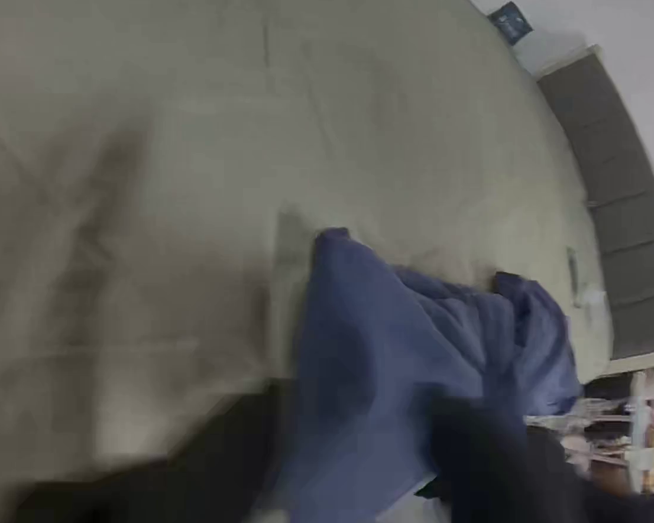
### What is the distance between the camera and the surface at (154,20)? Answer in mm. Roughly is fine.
about 134 mm

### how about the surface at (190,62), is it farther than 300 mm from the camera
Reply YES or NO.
NO

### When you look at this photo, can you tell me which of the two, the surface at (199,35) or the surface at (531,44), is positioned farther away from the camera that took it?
the surface at (531,44)

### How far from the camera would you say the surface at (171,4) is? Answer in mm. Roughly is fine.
about 141 mm

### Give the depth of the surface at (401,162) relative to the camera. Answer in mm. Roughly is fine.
about 264 mm

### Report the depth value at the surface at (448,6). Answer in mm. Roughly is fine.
about 583 mm

